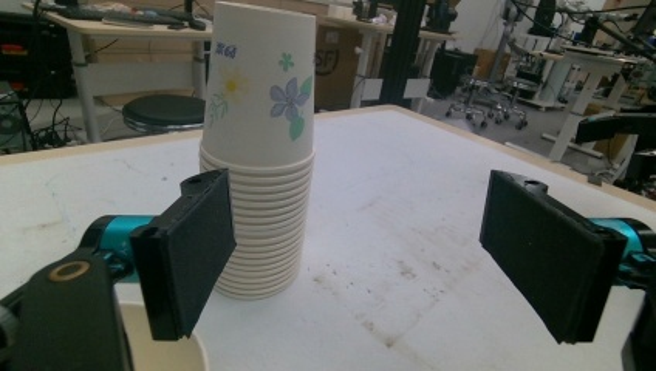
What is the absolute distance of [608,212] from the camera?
1.454 feet

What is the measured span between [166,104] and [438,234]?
44.86 inches

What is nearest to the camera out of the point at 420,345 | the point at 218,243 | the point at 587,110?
the point at 218,243

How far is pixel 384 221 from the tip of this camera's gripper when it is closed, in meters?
0.232

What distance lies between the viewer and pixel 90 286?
0.186 feet

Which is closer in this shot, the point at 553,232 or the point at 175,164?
the point at 553,232

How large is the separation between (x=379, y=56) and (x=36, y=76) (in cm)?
221.9

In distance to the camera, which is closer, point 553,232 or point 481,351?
point 553,232

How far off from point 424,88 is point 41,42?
102.90 inches

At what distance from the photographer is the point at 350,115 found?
0.649 m

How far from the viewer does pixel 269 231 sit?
0.206 meters

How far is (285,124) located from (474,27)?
15.041 ft

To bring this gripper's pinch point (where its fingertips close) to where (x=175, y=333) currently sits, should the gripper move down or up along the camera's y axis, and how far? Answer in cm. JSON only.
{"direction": "down", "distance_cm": 2.5}

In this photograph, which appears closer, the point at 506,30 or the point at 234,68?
the point at 234,68

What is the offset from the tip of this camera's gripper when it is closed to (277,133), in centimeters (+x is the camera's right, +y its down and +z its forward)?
(-3.7, -3.3, 6.6)

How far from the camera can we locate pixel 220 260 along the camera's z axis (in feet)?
0.303

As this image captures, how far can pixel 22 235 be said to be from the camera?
0.814 ft

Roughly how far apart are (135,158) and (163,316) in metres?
0.363

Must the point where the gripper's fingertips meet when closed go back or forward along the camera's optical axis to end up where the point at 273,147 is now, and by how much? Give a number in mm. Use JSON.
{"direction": "forward", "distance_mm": 68}

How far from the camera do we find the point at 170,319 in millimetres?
70

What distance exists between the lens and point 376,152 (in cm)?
50.2

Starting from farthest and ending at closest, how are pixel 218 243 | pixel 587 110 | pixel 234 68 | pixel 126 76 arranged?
pixel 587 110
pixel 126 76
pixel 234 68
pixel 218 243

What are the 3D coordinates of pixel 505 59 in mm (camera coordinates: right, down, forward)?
(2137, -1492, 3995)

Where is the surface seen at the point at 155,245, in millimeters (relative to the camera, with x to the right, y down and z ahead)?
(-34, 12, 66)

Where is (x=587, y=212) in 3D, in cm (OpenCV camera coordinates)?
(33.8, 3.8, 43.2)

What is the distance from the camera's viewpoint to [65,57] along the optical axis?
6.866 feet

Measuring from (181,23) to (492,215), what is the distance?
166.4 cm
